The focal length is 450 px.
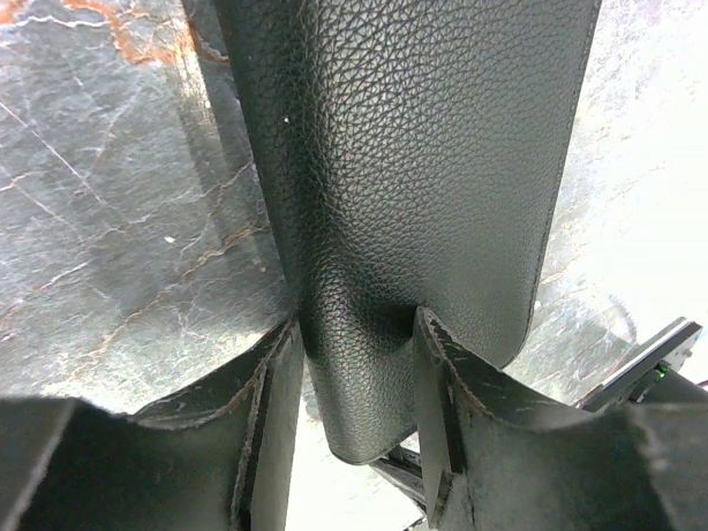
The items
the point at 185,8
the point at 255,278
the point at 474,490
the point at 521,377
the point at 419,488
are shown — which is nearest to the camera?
the point at 474,490

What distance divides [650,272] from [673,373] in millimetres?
159

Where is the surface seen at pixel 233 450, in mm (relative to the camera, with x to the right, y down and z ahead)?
(-17, 27, 65)

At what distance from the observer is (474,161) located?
13.2 cm

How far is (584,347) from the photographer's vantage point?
12.59 inches

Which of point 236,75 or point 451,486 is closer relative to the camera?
point 451,486

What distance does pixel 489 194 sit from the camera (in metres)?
0.14

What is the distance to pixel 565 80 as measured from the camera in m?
0.14

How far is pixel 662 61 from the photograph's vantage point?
203 millimetres

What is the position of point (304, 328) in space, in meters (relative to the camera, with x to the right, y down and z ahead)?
(-0.015, 0.019, 0.137)

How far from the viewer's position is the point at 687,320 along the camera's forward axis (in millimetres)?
459

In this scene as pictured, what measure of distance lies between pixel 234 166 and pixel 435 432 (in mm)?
79

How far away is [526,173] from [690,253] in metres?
0.30

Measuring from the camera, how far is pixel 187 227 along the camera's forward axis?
0.380 feet

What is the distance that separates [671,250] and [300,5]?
0.35 meters

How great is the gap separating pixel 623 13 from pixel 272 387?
0.626 ft

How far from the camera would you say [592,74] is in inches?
6.99

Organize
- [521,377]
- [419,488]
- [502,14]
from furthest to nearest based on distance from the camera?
[521,377], [419,488], [502,14]

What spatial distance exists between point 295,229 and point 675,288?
39.3 centimetres

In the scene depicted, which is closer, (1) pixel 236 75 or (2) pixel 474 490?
(2) pixel 474 490

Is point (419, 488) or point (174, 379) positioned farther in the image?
point (419, 488)

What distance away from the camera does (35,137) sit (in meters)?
0.09

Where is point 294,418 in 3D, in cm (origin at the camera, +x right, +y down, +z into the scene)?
(-1.6, 4.1, 12.0)
